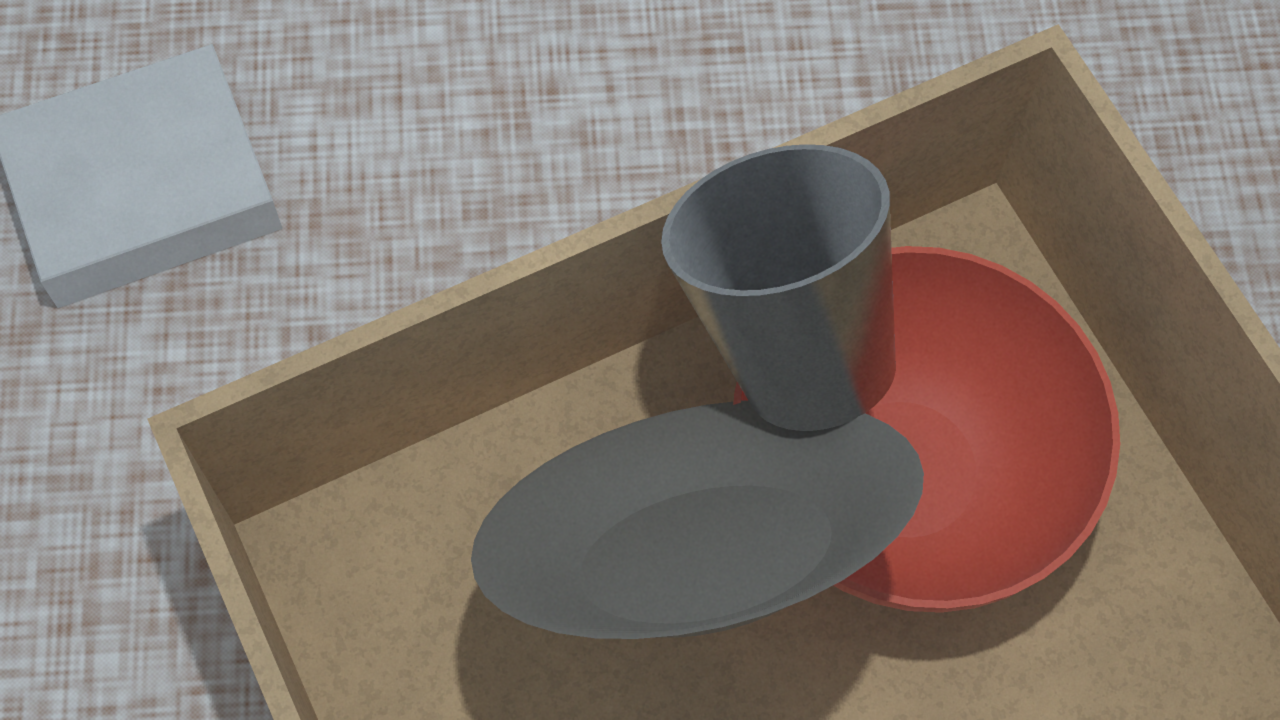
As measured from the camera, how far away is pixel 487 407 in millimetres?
814

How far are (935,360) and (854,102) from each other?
14.5 centimetres

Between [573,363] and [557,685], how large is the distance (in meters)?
0.142

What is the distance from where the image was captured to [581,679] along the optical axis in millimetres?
772

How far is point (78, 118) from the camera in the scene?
33.17 inches

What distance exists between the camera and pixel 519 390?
81.4 centimetres

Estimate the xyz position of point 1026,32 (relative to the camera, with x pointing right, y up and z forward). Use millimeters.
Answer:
(190, 161, 904)

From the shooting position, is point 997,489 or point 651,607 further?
point 997,489

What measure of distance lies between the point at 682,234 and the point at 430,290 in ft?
0.577

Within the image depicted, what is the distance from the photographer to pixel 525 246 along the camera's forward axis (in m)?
0.853

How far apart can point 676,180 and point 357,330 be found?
8.62 inches

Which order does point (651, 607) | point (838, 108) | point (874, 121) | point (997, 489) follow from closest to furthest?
point (651, 607) < point (874, 121) < point (997, 489) < point (838, 108)

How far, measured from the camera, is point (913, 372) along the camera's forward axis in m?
0.821

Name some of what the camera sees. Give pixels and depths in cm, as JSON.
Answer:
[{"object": "cup", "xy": [783, 238], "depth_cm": 73.9}]

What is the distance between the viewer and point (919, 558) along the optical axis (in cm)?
78.8

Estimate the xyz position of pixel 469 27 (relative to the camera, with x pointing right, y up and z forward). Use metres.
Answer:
(-0.083, 0.162, 0.899)

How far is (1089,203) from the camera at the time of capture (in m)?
0.787

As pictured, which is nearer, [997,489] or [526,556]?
[526,556]
